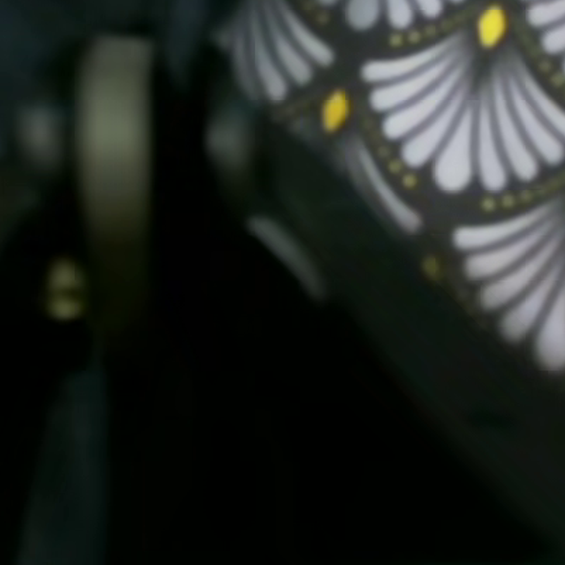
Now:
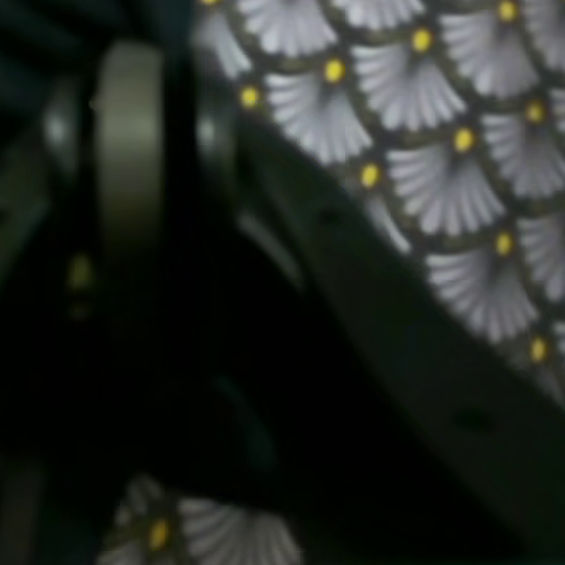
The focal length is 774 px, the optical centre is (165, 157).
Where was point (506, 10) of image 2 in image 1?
out of view
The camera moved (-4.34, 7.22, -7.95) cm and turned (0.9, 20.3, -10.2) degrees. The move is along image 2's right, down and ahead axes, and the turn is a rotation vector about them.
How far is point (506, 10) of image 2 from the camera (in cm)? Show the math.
Same point in image 1: out of view, so can't triangulate
Depth ≈ 21.3 cm
